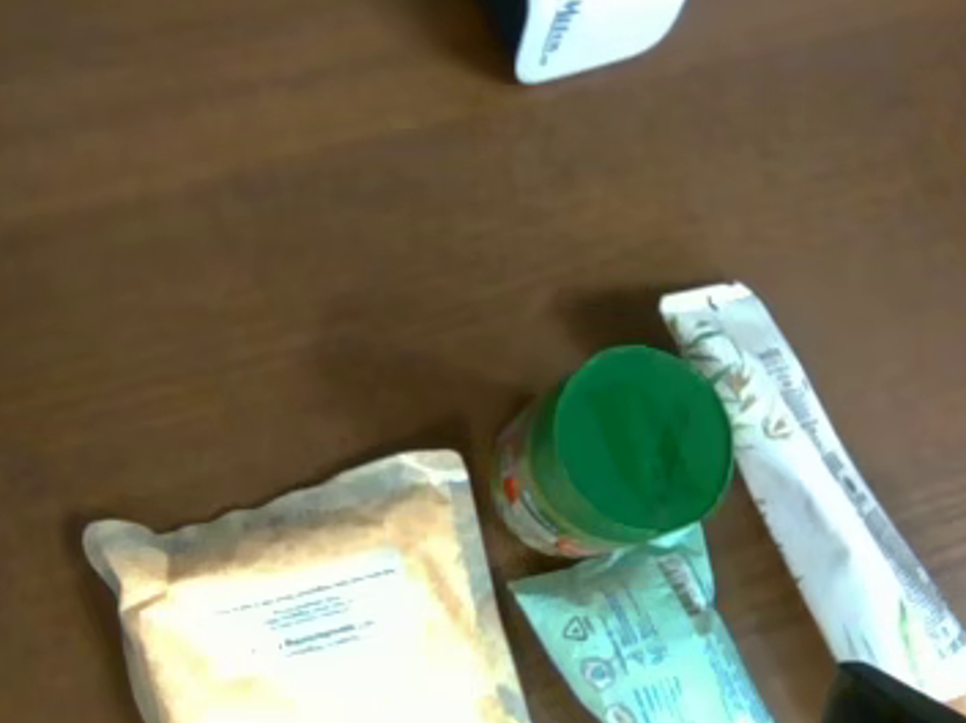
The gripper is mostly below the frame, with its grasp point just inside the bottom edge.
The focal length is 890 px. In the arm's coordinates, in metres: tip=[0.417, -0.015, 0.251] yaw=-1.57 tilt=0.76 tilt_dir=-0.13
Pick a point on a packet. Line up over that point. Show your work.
Packet: at (318, 658)
Spot straight below the gripper: (293, 686)
Offset right in the picture ≈ 0.009 m
Offset up in the picture ≈ 0.010 m
Picture right, in the arm's axes = (cos(yaw), sin(yaw)) = (cos(-1.57), sin(-1.57)) = (0.001, -1.000)
Picture up, in the arm's axes = (-sin(yaw), cos(yaw)) = (1.000, 0.001)
Move = offset right · picture right + offset up · picture up = 0.009 · (0.001, -1.000) + 0.010 · (1.000, 0.001) = (0.010, -0.009) m
Goal = tip + move = (0.417, -0.015) + (0.010, -0.009) = (0.427, -0.024) m
Length of the move = √(0.010² + (-0.009)²) = 0.013 m
Already lined up (within 0.02 m)? 0.013 < 0.02, so yes
